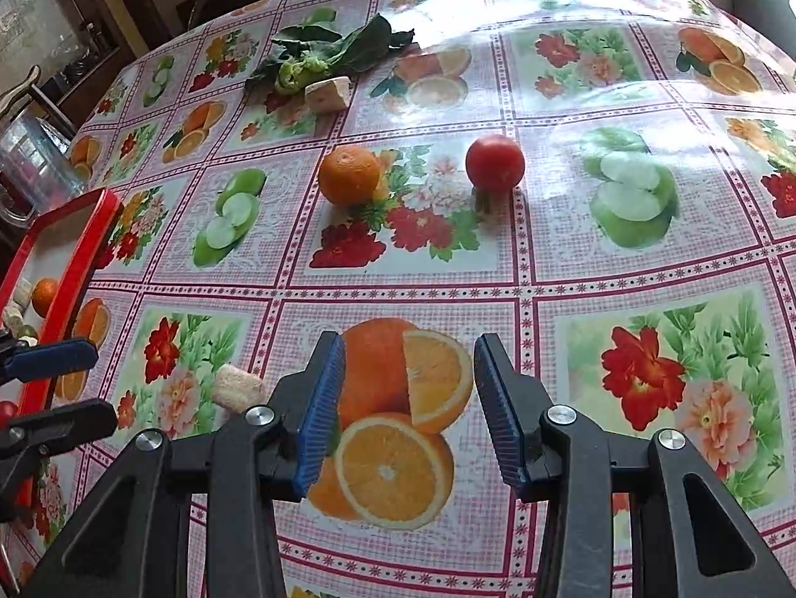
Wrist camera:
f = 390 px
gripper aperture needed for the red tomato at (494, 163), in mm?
32 mm
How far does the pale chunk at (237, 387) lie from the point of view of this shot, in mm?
145 mm
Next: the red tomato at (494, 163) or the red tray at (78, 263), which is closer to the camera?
The red tomato
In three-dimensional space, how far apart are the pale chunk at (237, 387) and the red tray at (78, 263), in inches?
9.0 in
